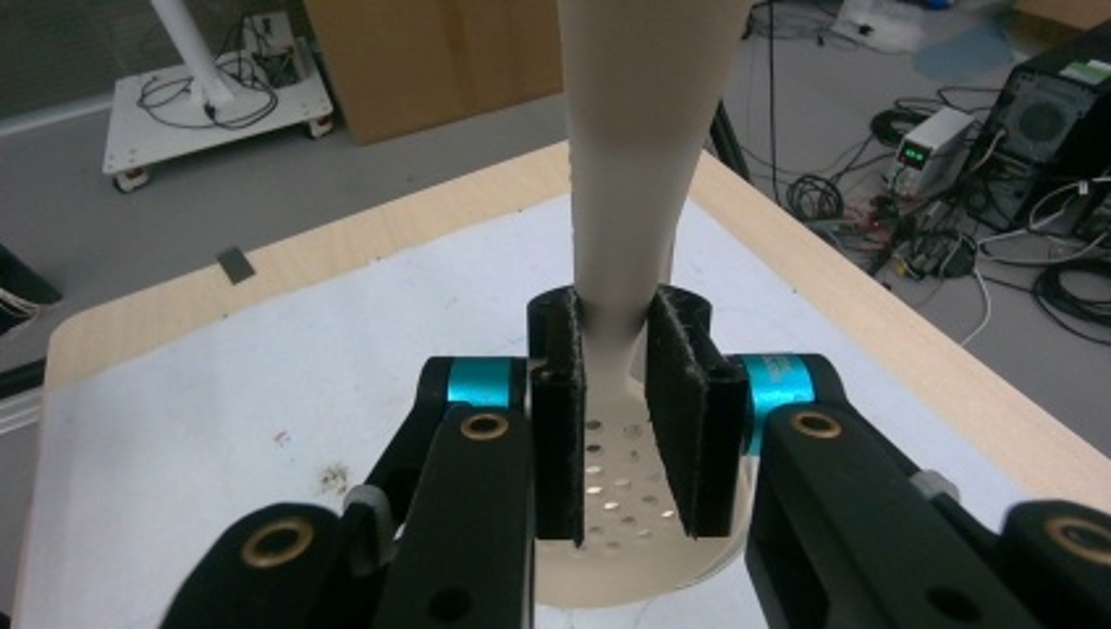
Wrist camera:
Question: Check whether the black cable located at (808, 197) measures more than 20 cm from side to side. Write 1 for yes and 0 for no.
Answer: 0

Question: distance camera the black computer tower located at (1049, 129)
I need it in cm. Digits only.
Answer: 118.6

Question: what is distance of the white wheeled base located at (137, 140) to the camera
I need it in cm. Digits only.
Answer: 178.0

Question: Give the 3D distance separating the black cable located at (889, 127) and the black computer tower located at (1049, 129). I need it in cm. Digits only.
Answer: 53.3

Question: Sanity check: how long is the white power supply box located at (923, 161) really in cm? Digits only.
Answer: 24.0

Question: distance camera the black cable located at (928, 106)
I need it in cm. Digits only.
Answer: 178.1

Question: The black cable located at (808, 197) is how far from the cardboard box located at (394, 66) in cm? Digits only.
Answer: 127.2

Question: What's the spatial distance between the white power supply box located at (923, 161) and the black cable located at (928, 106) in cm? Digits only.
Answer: 57.7

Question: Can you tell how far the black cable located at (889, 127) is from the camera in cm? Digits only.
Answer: 168.9

